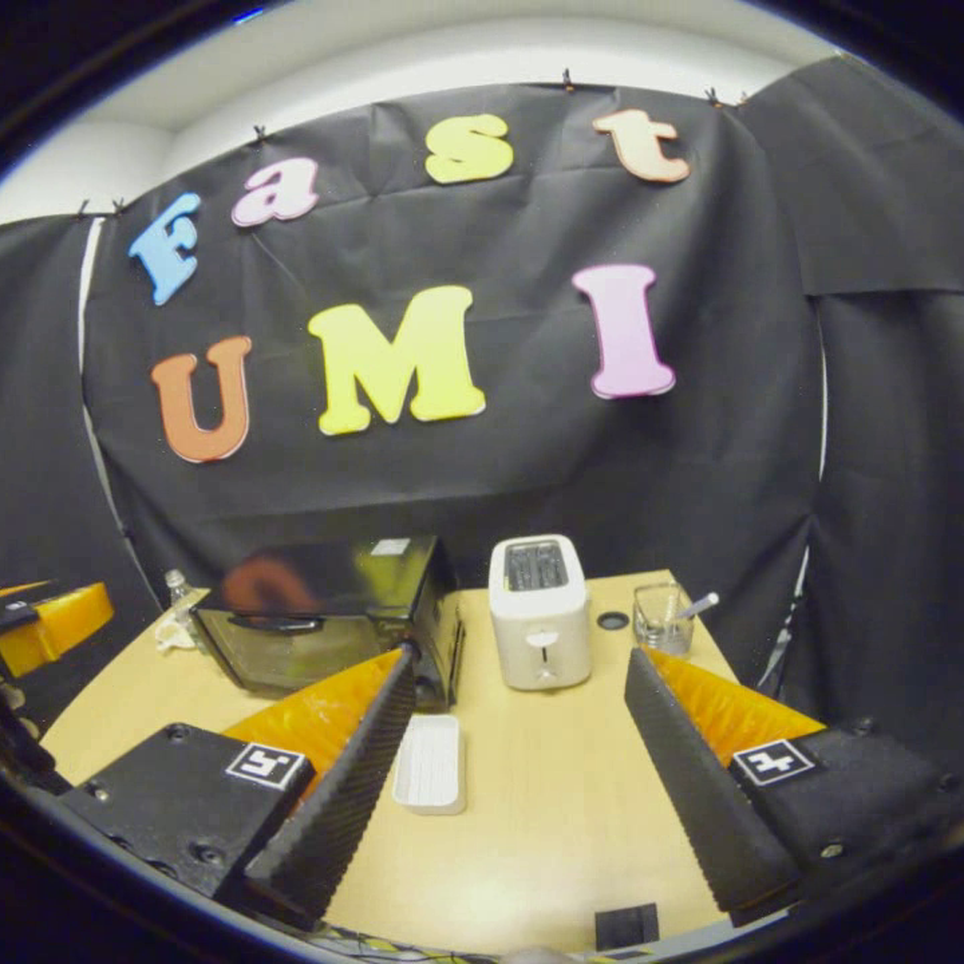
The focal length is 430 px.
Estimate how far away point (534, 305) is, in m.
0.79
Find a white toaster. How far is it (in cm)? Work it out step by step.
Location: (541, 608)
Opposite edges: (491, 617), (587, 609)
Span in pixels = √((587 − 491)² + (617 − 609)²) = 96 px
Physical span ≈ 12.3 cm
Depth = focal length × physical span ÷ span in pixels = 430 × 12.3 ÷ 96 = 55.1 cm
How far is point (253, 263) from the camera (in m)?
0.74
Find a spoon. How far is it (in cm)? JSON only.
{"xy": [707, 603], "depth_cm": 49.3}
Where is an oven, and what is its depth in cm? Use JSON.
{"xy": [324, 608], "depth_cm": 48.0}
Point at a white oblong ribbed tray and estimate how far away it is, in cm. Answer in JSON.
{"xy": [427, 765], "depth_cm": 41.1}
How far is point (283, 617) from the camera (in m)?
0.47
